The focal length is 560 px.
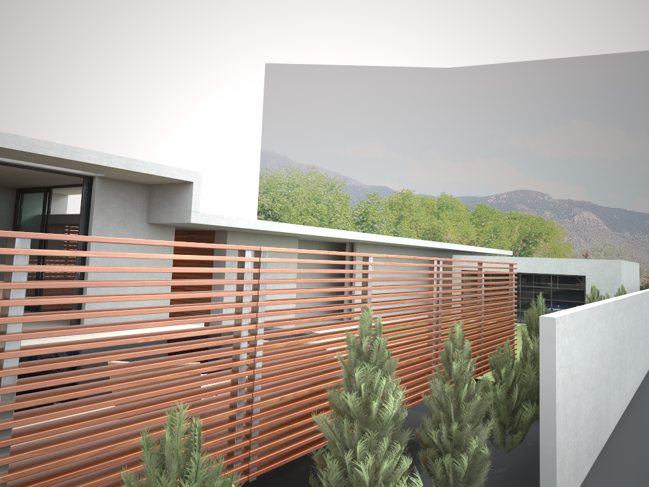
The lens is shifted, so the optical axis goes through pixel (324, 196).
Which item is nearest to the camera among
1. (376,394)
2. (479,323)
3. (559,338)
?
(376,394)

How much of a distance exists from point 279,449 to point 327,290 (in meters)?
1.40

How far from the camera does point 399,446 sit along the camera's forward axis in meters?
4.01

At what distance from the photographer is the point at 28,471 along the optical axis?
2848mm

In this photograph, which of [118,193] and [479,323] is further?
[118,193]

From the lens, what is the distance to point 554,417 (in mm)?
6383

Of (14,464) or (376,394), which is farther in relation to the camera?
(376,394)

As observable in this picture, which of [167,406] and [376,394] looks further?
[376,394]

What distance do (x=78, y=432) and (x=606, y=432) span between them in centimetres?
909

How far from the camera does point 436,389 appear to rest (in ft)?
18.2

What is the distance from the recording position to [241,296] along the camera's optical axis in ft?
14.0

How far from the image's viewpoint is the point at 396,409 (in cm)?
404

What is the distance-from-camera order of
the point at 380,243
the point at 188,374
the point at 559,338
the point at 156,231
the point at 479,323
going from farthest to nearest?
1. the point at 380,243
2. the point at 156,231
3. the point at 479,323
4. the point at 559,338
5. the point at 188,374

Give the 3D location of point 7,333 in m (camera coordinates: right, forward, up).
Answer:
(-1.60, 2.82, -0.69)

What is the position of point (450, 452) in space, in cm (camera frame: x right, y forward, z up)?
(122, 539, -246)

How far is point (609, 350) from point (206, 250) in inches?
438

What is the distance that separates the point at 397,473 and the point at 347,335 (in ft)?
3.48

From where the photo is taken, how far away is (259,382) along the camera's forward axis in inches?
171

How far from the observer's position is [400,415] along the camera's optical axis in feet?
13.5

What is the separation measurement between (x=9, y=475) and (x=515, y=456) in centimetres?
767

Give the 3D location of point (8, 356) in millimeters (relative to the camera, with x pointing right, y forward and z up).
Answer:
(-1571, 2785, -793)

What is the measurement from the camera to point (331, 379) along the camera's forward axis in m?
5.28

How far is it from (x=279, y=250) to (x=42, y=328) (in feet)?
6.39
